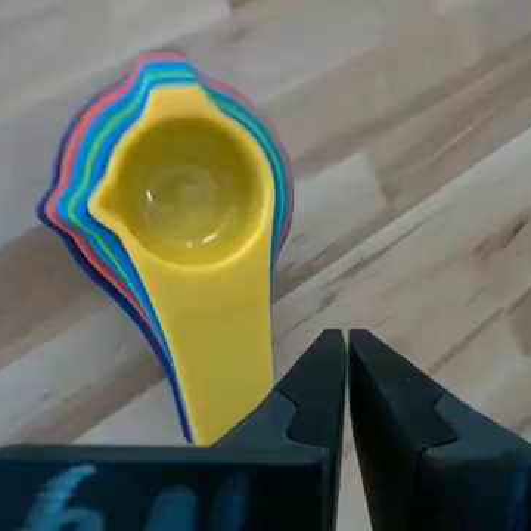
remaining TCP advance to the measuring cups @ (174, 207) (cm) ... 6.4
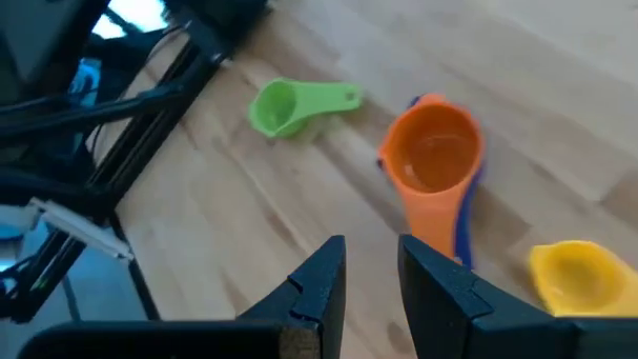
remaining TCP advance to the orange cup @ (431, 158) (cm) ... 21.7
